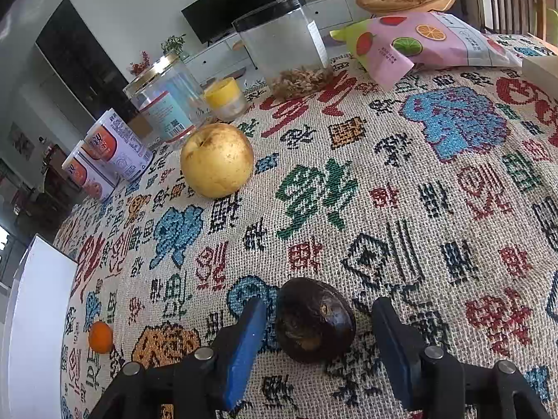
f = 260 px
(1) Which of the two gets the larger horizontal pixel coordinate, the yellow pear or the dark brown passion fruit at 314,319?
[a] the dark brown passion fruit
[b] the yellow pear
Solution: a
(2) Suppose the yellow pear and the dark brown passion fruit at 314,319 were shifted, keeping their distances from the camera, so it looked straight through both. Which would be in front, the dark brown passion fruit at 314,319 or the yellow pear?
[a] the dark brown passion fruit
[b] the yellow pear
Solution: a
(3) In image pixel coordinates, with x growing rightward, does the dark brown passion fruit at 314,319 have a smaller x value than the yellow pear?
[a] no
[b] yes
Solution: a
